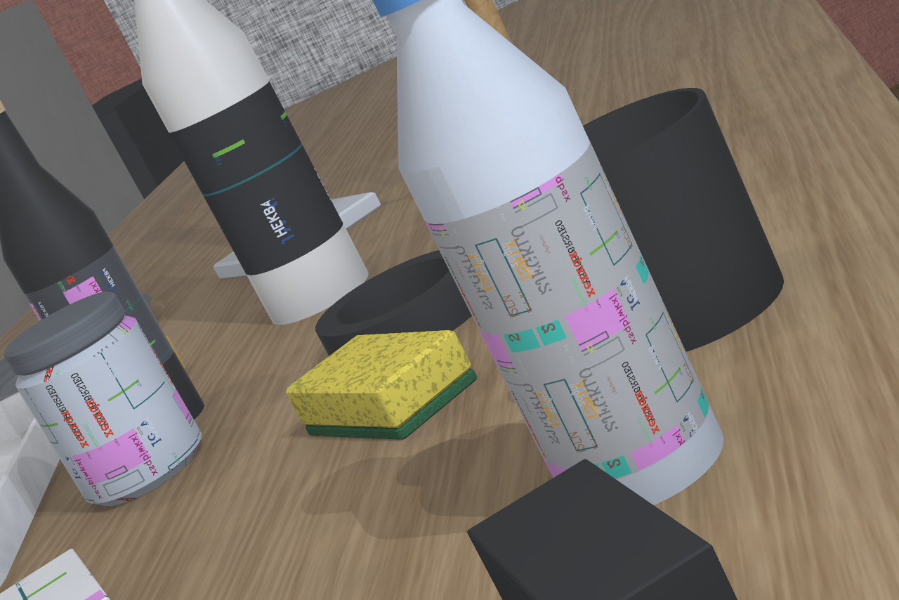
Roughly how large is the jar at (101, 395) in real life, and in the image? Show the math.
Actual span ~ 11.5 cm
Endpoints: (53, 313), (155, 488)
Apparent span = sqrt((155 - 53)**2 + (488 - 313)**2) = 203 px
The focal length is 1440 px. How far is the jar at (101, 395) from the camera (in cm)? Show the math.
Distance = focal length * actual span / apparent span = 1440 * 11.5 / 203 = 81.6 cm
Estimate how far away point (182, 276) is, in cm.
130.6
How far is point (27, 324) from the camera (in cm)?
144.8
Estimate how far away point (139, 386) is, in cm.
78.4
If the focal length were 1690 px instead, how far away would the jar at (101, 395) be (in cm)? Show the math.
Distance = focal length * actual span / apparent span = 1690 * 11.5 / 203 = 95.7 cm
